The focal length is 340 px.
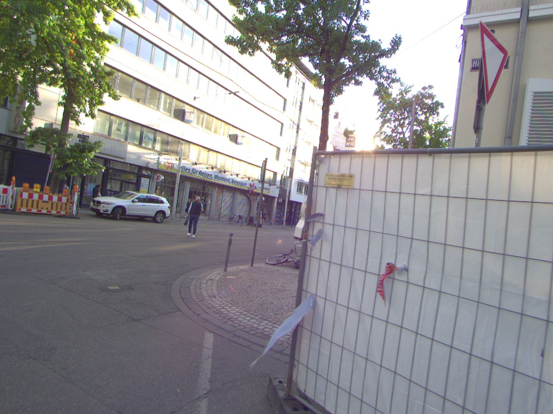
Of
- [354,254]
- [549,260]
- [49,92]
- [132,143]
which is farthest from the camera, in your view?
[132,143]

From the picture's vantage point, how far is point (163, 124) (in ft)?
93.8

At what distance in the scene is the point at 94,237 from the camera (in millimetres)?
11516

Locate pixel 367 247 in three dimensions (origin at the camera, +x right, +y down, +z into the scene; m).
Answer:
(0.62, 0.26, 2.26)

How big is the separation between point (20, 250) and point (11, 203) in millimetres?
10941

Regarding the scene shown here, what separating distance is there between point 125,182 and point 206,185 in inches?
354

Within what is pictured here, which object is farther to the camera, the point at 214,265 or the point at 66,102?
the point at 66,102

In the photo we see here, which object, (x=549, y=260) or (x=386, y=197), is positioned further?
(x=386, y=197)

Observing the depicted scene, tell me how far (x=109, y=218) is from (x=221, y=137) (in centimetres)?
1638

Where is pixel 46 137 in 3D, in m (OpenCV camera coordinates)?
(-11.55, -3.38, 18.13)

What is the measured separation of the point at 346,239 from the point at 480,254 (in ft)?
2.91

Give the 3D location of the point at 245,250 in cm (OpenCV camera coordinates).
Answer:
(-118, 165, 1337)

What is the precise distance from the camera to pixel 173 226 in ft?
69.4

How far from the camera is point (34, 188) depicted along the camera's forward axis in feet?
71.5

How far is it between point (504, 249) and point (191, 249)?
423 inches

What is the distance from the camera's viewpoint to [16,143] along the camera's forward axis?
20.7 metres

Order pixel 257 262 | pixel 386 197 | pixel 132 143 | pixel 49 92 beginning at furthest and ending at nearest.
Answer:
1. pixel 132 143
2. pixel 49 92
3. pixel 257 262
4. pixel 386 197

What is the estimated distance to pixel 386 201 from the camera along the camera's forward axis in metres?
2.19

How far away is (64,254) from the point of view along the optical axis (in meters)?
7.93

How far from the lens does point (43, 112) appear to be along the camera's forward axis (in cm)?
2135

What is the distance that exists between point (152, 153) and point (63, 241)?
19188 mm

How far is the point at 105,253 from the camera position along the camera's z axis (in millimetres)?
8723

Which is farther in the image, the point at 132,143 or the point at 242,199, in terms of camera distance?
the point at 242,199
